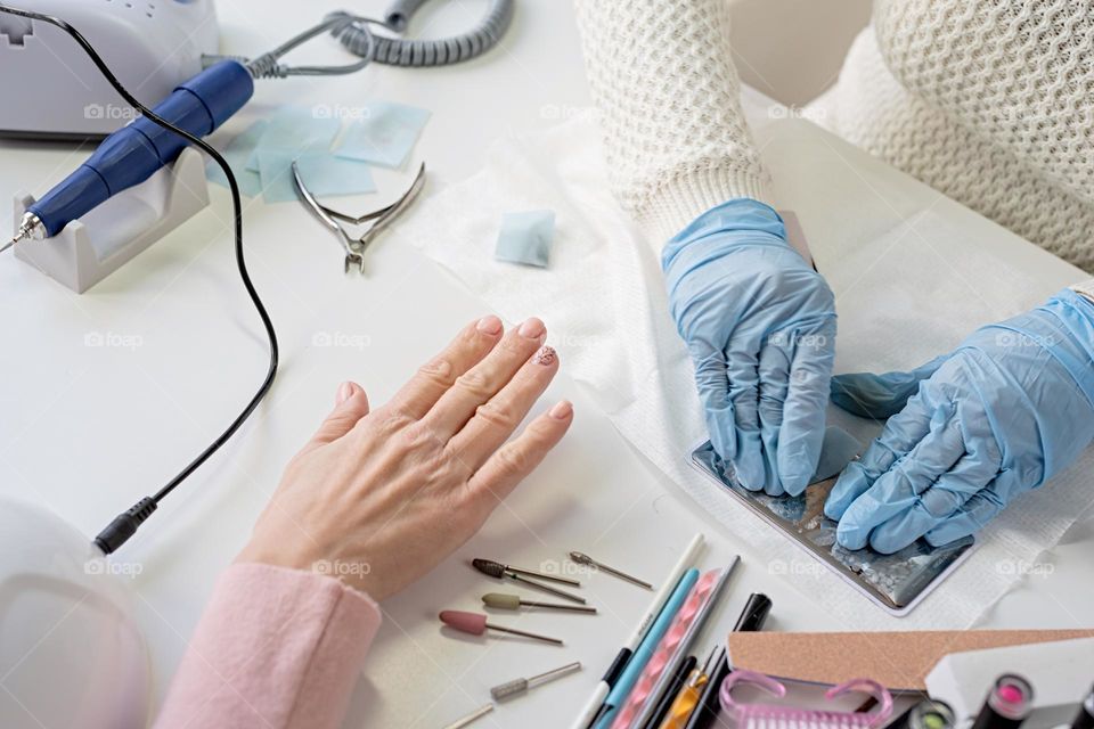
Depth of pixel 564,451 from the viewer (centimetres)? It's roughly 75.2 cm from the lens.
Depth of the blue latex glove at 754,342 from the viewer (centimetres)? It's roughly 76.1 cm from the lens.
Depth of the blue drill handpiece from the viewer (centimetres)? It's roughly 81.1 cm from the lens.
Depth of the ceramic drill bit at 483,625 from the viewer (centimetres)? It's roughly 67.3 cm from the lens.
Depth of the metal plate with residue from the viewer (centimetres)? It's roughly 72.3 cm from the lens.
Depth of pixel 933,486 from the viewer (centimetres)? It's roughly 72.9 cm from the lens.
